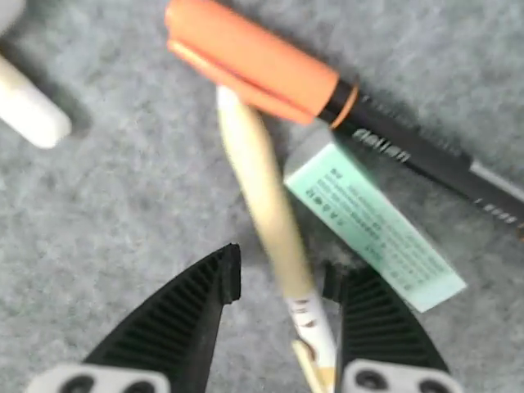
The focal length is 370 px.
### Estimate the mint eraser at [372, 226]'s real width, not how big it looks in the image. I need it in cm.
1.7

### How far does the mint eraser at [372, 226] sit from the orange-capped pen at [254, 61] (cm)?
5.3

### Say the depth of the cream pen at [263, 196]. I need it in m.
0.104

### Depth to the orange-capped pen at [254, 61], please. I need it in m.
0.086

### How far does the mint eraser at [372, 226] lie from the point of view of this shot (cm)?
10.1

